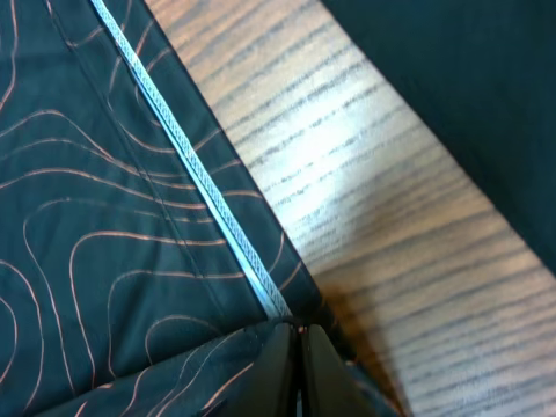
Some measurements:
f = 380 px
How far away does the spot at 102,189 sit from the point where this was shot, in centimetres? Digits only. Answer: 16.8
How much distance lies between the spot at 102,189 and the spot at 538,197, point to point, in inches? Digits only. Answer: 6.9
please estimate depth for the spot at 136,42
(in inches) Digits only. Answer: 6.3
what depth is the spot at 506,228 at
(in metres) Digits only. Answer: 0.135
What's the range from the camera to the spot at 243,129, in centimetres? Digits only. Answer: 15.4
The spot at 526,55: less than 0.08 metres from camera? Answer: No
